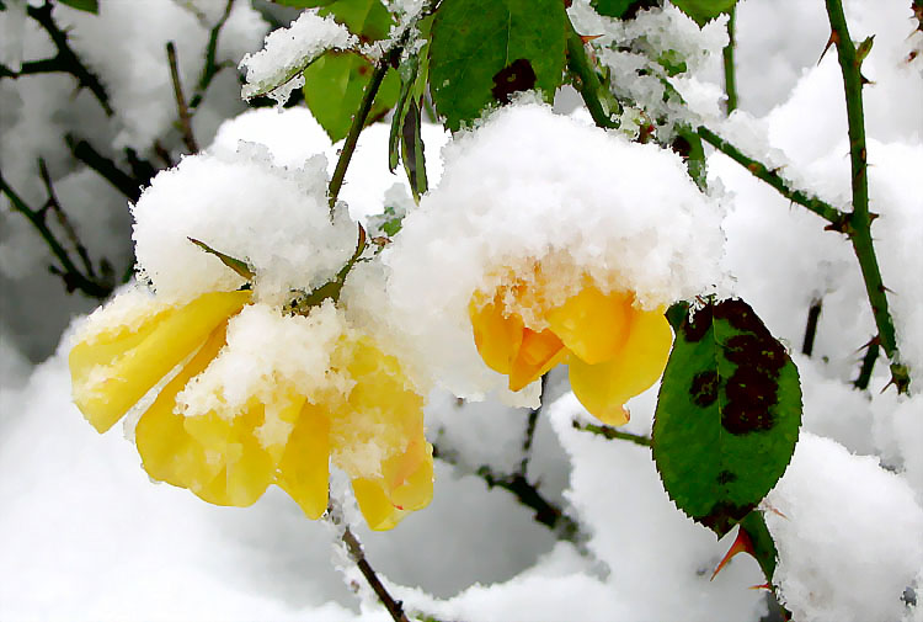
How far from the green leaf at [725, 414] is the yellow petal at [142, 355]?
About 12.4 cm.
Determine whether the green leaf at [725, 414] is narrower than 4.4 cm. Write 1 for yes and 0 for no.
1
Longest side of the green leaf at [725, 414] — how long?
About 5.1 cm.
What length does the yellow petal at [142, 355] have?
About 4.1 cm.
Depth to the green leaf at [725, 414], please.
About 26.7 cm.
